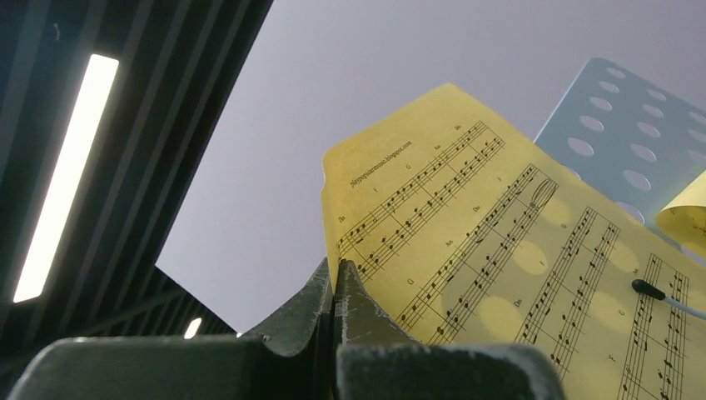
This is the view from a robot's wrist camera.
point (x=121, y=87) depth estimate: 132.3 cm
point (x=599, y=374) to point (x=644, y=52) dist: 39.0 cm
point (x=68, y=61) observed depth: 116.9 cm
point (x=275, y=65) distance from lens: 62.8 cm
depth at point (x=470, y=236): 21.1 cm
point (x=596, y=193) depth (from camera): 25.9 cm
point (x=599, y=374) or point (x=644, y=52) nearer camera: point (x=599, y=374)
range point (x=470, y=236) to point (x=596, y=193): 12.1 cm
